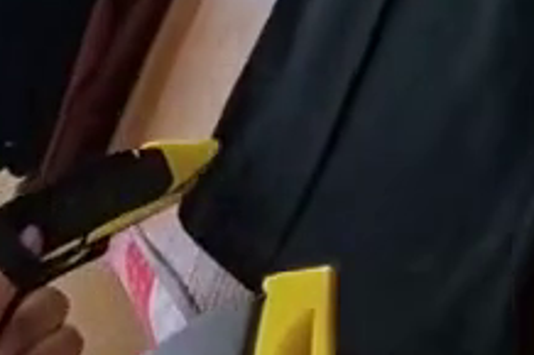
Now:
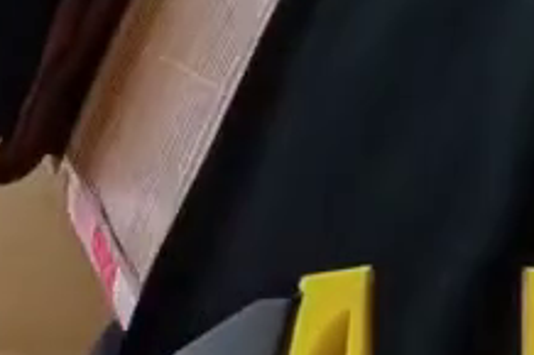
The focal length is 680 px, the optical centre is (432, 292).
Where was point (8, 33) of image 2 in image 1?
[35, 57]
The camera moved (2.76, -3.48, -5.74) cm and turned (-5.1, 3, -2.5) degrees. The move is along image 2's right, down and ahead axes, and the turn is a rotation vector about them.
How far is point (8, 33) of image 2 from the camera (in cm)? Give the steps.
In image 1: (35, 57)
Lens distortion: too large to triangulate
Estimated depth ≈ 62.2 cm
